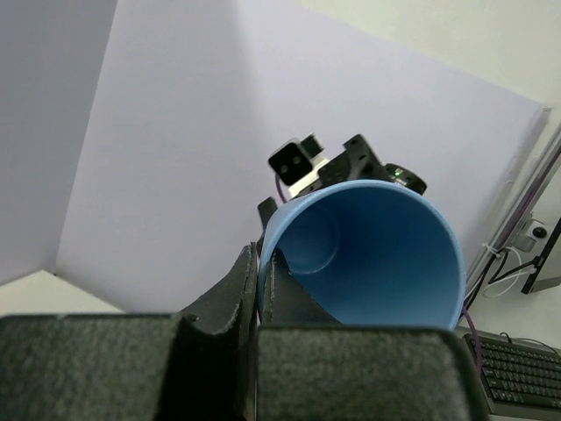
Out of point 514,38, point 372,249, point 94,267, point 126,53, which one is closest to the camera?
point 372,249

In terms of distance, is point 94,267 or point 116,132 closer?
point 116,132

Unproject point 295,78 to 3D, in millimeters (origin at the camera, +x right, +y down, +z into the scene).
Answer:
(38, -308, 787)

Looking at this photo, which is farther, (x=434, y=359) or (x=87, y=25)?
(x=87, y=25)

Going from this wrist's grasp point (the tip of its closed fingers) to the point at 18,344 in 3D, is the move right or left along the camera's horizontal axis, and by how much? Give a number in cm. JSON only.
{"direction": "left", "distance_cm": 2.0}

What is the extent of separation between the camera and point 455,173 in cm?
77.6

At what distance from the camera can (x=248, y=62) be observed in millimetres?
796

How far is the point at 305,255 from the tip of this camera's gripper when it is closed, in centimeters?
8.8

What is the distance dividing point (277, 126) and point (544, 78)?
591mm

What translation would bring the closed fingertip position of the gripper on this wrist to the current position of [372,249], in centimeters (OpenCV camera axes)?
(6.0, 0.3, 4.7)

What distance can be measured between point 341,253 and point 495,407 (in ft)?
1.97

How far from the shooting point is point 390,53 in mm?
756

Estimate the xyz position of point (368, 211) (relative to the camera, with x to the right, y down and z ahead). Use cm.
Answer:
(4.8, -0.1, 18.3)

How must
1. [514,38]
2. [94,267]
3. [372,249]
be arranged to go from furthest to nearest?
[94,267] → [514,38] → [372,249]

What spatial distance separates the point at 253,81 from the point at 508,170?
0.62 m

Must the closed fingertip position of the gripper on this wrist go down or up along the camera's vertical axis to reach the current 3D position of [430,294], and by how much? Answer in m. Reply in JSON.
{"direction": "down", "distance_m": 0.020}

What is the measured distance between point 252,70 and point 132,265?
0.61 m

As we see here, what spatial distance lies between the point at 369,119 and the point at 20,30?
2.354 ft

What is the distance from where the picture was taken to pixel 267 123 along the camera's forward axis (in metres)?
0.81

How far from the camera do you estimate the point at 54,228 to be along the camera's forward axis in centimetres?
93.9

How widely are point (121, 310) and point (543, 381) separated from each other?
103.5cm

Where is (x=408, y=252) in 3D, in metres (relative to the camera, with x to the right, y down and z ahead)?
(0.064, 0.019, 0.169)

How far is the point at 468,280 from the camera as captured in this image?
29.96 inches

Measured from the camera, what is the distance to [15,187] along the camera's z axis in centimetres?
76.5

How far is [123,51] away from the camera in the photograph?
2.763 feet

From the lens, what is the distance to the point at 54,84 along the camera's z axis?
2.462 ft

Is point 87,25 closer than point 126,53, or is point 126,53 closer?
point 87,25
